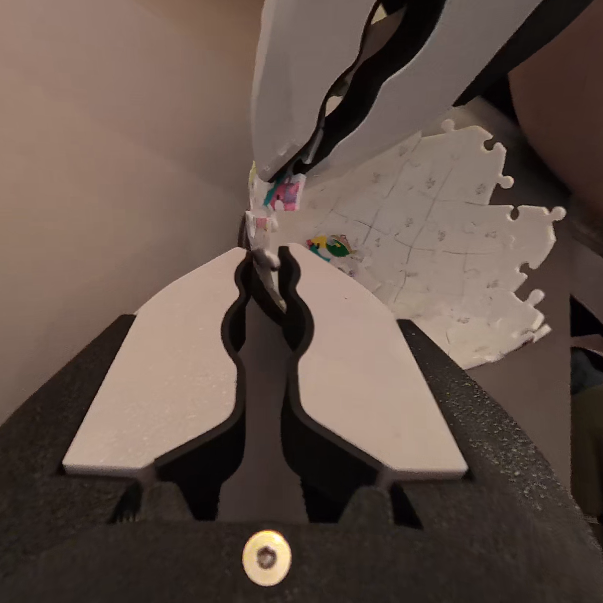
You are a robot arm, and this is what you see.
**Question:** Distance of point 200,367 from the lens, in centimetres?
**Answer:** 8.1 centimetres

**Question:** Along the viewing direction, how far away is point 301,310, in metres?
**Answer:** 0.099 metres

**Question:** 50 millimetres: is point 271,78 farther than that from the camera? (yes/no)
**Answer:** yes

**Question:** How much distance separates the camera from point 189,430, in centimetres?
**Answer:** 6.9 centimetres

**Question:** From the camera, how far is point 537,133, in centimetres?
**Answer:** 30.4 centimetres

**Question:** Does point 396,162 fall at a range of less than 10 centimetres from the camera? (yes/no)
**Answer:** no

